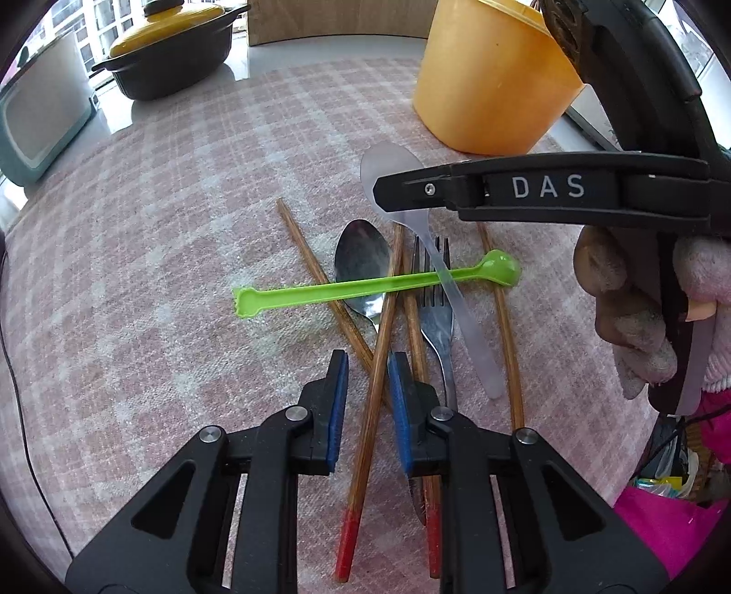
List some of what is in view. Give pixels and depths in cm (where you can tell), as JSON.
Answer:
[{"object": "orange utensil bucket", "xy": [489, 78], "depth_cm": 13.9}, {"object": "clear plastic spoon", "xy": [462, 310]}, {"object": "metal spoon", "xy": [361, 261], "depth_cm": 14.5}, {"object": "green plastic spoon", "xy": [366, 288], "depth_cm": 13.2}, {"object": "metal fork", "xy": [437, 315], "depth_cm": 14.9}]

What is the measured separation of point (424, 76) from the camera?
0.191m

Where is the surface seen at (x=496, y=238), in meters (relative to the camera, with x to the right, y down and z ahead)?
(0.092, -0.035, 0.182)

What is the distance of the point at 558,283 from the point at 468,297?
0.089 meters

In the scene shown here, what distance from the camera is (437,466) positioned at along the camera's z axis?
6.2 centimetres

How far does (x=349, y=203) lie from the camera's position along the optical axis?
0.170 m

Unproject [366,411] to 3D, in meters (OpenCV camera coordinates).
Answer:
(0.000, 0.058, 0.125)

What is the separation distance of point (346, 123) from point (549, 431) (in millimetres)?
272

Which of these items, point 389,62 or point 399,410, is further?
point 389,62

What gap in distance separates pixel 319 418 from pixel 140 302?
127mm

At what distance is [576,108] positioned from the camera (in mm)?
307

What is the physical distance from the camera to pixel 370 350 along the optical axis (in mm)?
135

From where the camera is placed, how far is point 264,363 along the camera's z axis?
0.415 ft

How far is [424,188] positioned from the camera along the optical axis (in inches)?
4.57

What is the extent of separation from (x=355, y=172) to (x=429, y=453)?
0.560 feet

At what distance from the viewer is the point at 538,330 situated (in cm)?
16.0

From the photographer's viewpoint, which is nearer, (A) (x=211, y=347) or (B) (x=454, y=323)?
(A) (x=211, y=347)
